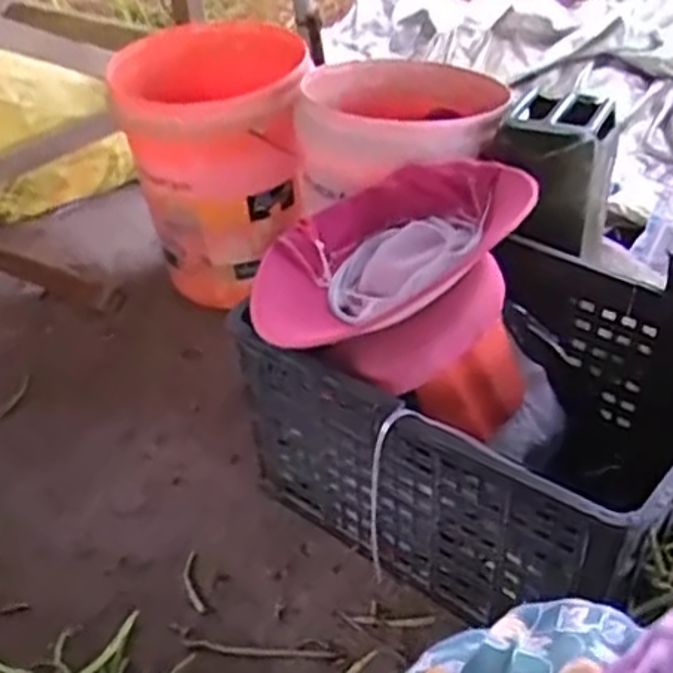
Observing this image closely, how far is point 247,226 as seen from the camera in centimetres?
136.5

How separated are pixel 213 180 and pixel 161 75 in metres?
0.227

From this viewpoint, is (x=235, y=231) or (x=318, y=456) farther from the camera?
(x=235, y=231)

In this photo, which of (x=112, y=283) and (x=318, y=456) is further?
(x=112, y=283)

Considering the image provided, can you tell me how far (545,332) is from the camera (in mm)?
1082

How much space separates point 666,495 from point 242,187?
2.665 feet

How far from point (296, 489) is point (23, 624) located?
351 mm

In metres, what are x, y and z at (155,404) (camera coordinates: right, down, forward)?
(-0.270, 0.102, 1.287)

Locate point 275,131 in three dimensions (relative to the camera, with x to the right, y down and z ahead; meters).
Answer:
(-0.084, -0.285, 1.219)

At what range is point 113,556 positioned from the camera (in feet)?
3.394

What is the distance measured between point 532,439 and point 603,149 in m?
0.490

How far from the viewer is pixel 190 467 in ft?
3.786

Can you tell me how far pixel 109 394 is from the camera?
52.21 inches

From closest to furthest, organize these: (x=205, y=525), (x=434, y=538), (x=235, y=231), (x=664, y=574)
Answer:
(x=664, y=574) < (x=434, y=538) < (x=205, y=525) < (x=235, y=231)

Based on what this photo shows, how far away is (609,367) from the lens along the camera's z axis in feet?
3.510

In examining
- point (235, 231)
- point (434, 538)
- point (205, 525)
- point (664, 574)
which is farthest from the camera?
point (235, 231)

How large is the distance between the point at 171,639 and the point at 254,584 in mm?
114

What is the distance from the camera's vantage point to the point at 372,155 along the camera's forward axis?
3.868 feet

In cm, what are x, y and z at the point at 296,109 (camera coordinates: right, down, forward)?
(-5.3, -30.4, 117.4)

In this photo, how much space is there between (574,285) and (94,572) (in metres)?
0.686

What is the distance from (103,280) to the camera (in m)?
1.489

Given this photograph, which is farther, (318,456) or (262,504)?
(262,504)

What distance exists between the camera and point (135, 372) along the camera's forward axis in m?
1.362
